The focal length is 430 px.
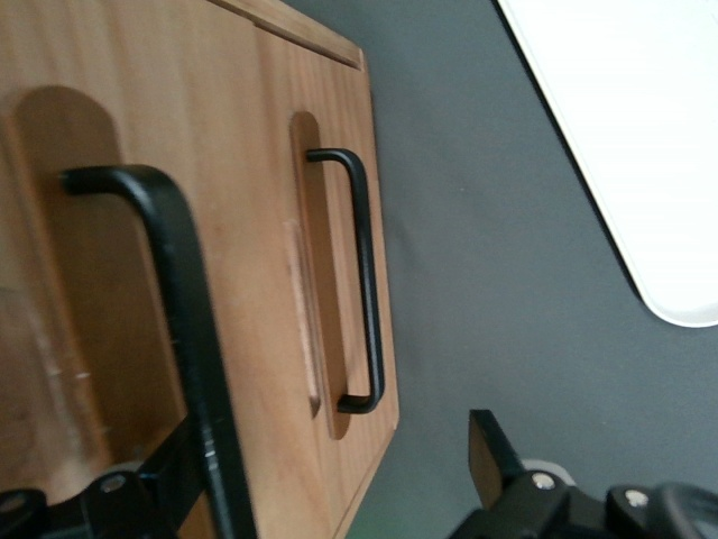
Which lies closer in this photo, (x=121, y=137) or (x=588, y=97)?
(x=121, y=137)

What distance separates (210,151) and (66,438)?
0.353 ft

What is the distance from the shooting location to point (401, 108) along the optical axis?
34.8 centimetres

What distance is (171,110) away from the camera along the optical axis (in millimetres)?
149

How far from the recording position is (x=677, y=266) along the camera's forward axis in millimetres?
311

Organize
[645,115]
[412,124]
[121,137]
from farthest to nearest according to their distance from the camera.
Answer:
[412,124], [645,115], [121,137]

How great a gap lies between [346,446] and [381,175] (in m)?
0.216

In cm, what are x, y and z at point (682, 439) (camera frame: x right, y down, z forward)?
(25.4, 13.5, 34.1)

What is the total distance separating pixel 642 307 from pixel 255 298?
292 millimetres

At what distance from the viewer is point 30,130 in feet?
0.349

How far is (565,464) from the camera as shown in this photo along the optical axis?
381 mm

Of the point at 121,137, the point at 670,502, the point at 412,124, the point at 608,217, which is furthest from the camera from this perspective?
the point at 412,124

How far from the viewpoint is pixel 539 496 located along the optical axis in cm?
9.0

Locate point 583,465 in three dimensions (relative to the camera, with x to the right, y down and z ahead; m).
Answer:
(0.193, 0.171, 0.375)

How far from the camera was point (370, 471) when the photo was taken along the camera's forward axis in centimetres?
33.8

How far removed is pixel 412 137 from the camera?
0.351 m

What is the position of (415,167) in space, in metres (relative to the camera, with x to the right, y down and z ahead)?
(0.043, -0.084, 0.357)

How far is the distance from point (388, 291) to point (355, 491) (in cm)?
16.8

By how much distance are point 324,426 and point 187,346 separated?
0.550 ft

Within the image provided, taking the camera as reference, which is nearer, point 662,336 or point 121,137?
point 121,137

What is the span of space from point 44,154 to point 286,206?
120 millimetres

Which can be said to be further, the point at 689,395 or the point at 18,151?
the point at 689,395

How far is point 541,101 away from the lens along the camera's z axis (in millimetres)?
313
